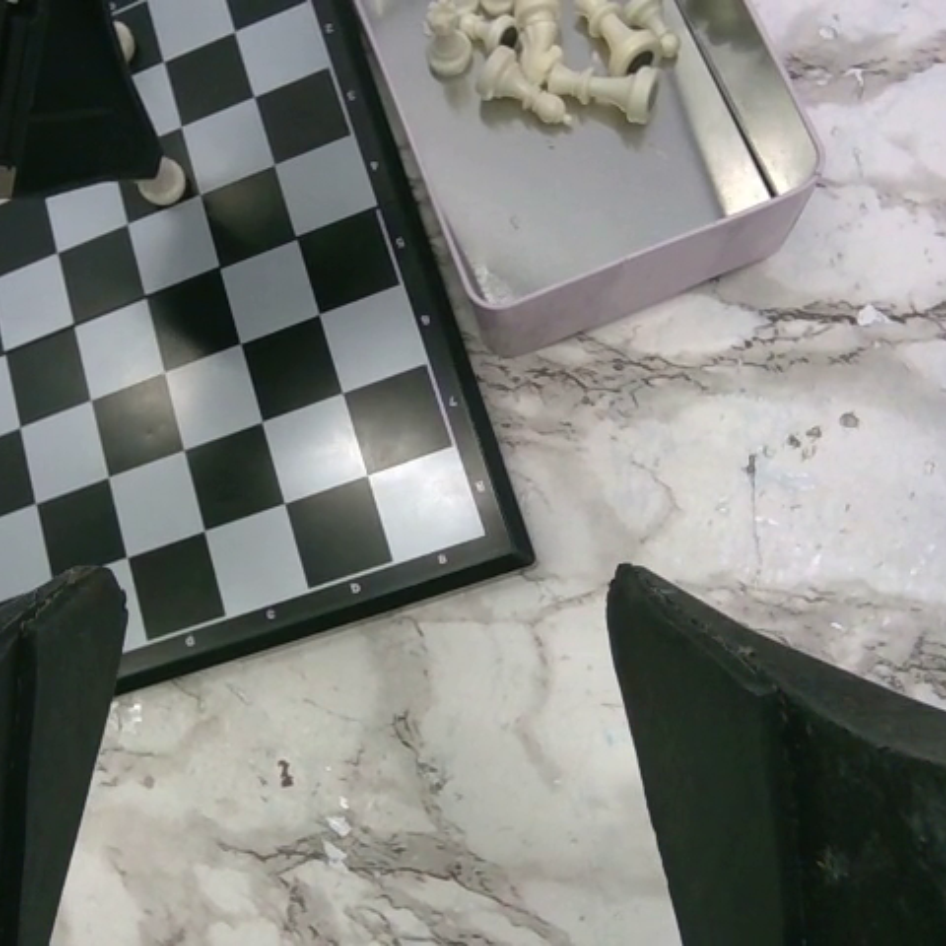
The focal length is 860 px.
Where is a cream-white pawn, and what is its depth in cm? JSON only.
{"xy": [505, 83], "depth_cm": 31.7}
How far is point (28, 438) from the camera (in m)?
0.332
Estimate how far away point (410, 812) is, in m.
0.296
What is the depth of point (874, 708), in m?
0.083
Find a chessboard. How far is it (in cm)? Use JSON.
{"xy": [117, 383], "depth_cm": 32.7}
